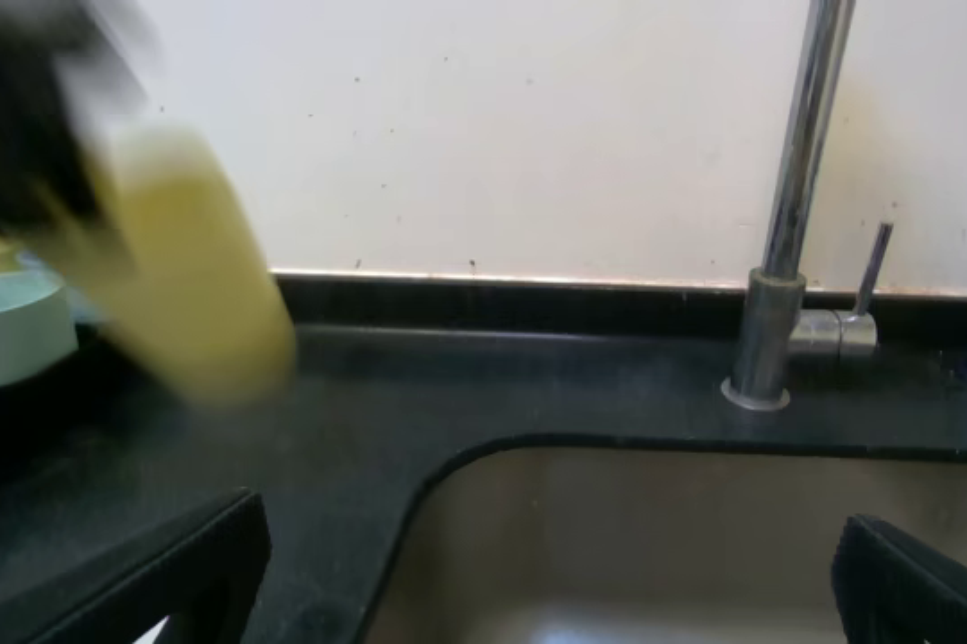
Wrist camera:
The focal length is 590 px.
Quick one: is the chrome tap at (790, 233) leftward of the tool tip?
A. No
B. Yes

A

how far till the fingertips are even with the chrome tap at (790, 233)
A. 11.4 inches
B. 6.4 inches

A

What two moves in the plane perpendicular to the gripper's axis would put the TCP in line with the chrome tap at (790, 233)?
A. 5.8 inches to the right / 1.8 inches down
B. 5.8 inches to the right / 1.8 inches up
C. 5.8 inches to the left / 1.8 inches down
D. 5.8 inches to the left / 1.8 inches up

A

